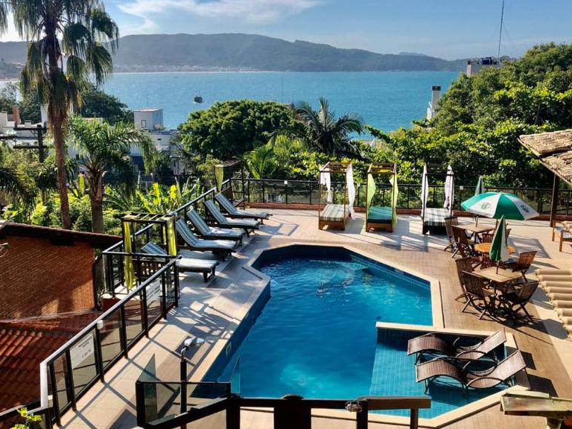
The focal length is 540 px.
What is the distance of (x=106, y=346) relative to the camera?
315 inches

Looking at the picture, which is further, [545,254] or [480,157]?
[480,157]

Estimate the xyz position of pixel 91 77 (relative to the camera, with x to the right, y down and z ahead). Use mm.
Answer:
(-6605, -4644, 18542)

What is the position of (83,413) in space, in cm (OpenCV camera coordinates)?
(-260, 255, 704)

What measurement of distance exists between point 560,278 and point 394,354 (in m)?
5.58

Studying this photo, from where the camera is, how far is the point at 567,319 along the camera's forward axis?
3.92 metres

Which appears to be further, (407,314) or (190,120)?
(190,120)

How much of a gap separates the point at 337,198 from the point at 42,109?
10.9 meters

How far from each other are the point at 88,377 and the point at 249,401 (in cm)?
383

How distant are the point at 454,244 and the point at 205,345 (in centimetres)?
806

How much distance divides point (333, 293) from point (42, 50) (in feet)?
40.5

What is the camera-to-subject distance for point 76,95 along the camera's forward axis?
18.1 metres

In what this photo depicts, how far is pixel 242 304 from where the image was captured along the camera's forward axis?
11349 millimetres

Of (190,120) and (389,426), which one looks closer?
(389,426)

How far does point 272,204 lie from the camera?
64.4ft

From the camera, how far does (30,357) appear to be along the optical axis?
29.0 ft

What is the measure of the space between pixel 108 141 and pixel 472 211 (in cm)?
1141

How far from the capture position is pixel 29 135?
67.9 metres

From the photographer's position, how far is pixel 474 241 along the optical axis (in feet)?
47.3

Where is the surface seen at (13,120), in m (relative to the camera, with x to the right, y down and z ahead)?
(-34.83, -12.05, 70.11)

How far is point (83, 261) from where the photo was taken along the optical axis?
495 inches

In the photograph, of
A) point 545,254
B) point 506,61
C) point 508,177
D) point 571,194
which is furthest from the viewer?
point 506,61

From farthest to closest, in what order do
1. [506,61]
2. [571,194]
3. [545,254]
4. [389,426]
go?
[506,61]
[571,194]
[545,254]
[389,426]
